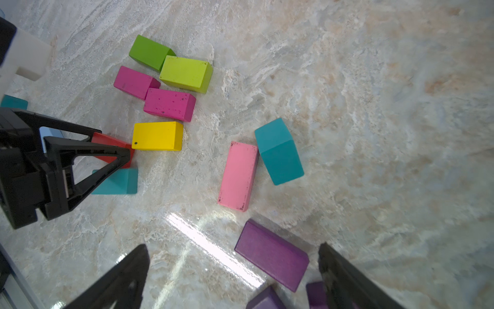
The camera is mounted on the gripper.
Q: Need the left-right offset of the speckled magenta block at (172,104) wrt the fingertips.
A: 7.6 centimetres left, approximately.
Q: Need the left-right offset of the yellow block at (155,135) wrt the fingertips.
A: 9.6 centimetres left, approximately.
Q: Need the left-right offset of the teal block at (278,152) wrt the fingertips.
A: 3.6 centimetres right, approximately.
Q: Need the left-right offset of the green block at (148,52) wrt the fingertips.
A: 11.5 centimetres left, approximately.
Q: Along the line the hand is pointing, how far ahead of the fingertips does the teal block at (278,152) lie?
A: 7.3 centimetres.
Q: What is the depth value of the green block at (148,52)?
A: It's 22.3 centimetres away.
Q: Depth of the yellow block at (155,135) from the viewer?
A: I'd estimate 20.3 centimetres.
Q: Tell me the along-axis distance from the gripper's tips to the speckled magenta block at (172,104).
A: Roughly 14.1 centimetres ahead of the tips.
